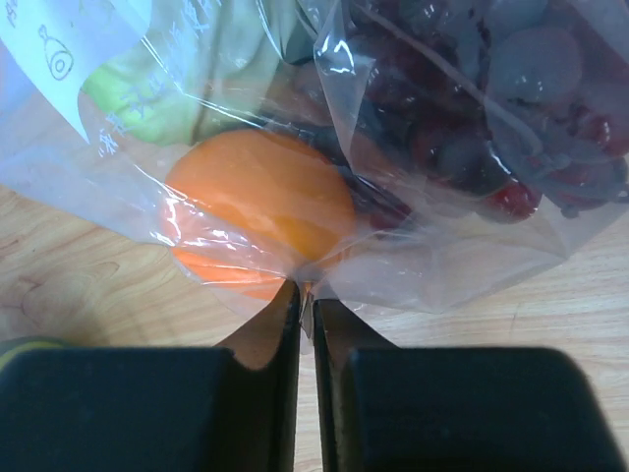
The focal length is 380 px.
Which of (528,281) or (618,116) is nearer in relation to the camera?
(618,116)

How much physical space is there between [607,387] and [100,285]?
0.321 metres

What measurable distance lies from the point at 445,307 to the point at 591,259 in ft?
0.208

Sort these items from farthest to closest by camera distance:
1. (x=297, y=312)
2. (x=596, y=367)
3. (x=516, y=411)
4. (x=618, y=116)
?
(x=596, y=367)
(x=618, y=116)
(x=297, y=312)
(x=516, y=411)

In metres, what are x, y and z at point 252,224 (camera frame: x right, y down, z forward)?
(-0.021, -0.004, 0.139)

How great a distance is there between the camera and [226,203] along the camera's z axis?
140 mm

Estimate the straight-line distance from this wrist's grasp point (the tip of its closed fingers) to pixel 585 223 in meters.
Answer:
0.115

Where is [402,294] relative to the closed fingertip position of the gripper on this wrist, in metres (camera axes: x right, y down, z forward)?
(0.046, 0.009, 0.035)

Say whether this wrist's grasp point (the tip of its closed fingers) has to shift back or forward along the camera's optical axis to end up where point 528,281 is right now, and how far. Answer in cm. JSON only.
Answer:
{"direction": "forward", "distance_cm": 1.9}

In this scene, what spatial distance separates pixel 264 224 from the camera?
13.9cm

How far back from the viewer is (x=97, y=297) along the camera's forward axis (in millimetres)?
298

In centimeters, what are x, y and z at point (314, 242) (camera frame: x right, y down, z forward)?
(0.2, 0.3, 14.1)

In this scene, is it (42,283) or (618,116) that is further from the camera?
(42,283)

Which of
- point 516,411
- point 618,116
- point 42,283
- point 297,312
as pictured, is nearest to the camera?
point 516,411

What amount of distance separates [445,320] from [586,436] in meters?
0.164

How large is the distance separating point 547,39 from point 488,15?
0.93 inches

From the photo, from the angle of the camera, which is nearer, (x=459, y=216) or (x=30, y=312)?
(x=459, y=216)

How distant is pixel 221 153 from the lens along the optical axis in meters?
0.143

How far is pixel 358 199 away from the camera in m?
0.150

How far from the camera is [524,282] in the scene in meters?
0.168

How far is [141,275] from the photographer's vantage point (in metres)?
0.273

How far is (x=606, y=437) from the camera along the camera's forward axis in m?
0.030

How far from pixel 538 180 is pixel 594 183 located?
0.81 inches

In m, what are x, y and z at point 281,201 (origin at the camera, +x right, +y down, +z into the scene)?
(-0.011, -0.012, 0.141)

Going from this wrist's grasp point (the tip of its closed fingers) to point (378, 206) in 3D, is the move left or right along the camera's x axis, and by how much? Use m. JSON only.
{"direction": "right", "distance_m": 0.029}

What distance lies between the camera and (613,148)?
138 millimetres

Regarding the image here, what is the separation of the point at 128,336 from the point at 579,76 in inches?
12.36
